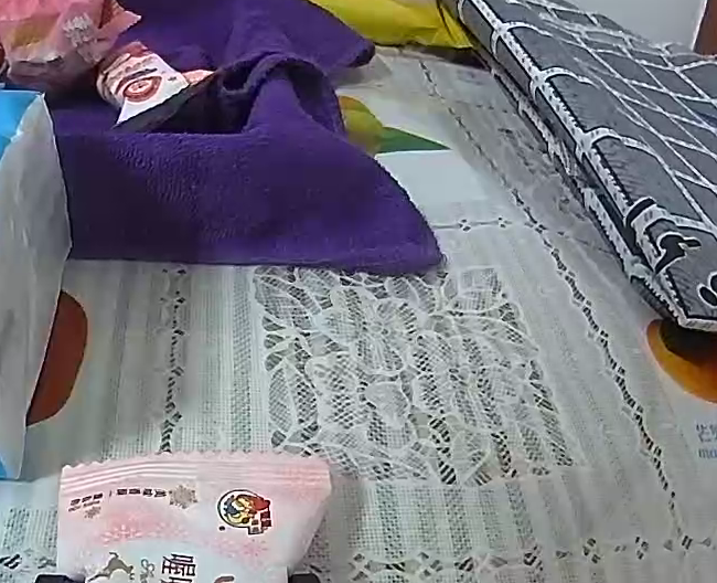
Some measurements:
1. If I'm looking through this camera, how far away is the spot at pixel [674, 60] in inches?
about 17.1in
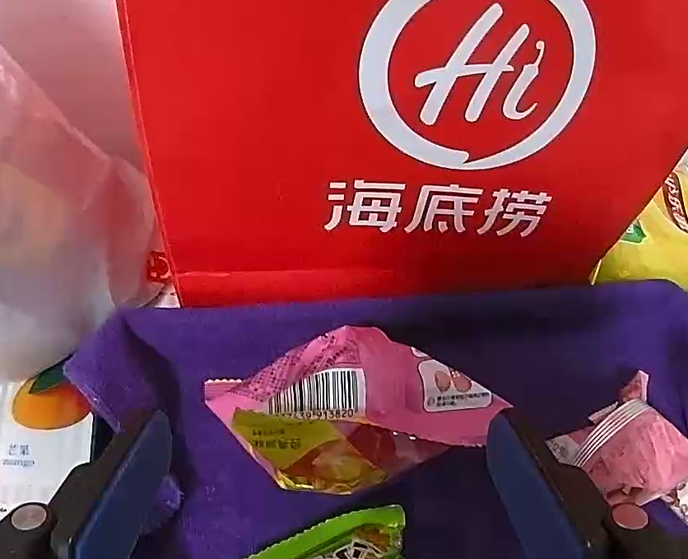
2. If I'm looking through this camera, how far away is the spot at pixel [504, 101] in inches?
about 6.3in
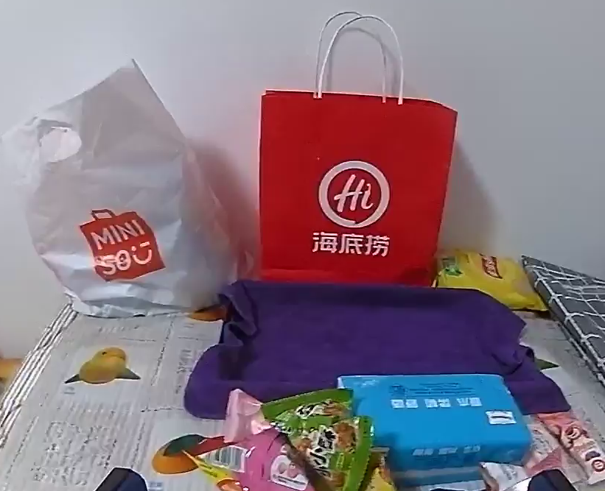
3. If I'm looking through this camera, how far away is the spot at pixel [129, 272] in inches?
about 20.8in
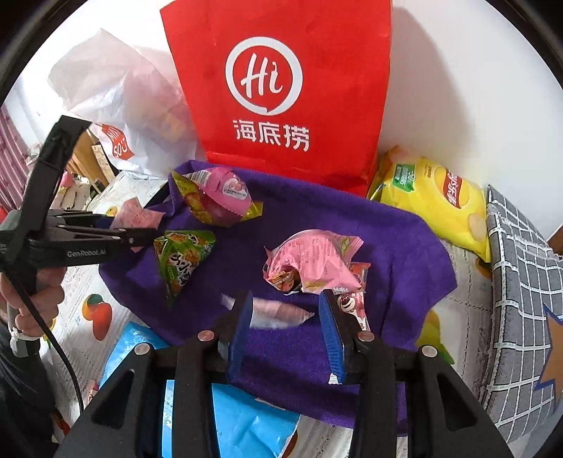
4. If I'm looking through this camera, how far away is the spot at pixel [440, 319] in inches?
about 6.6in
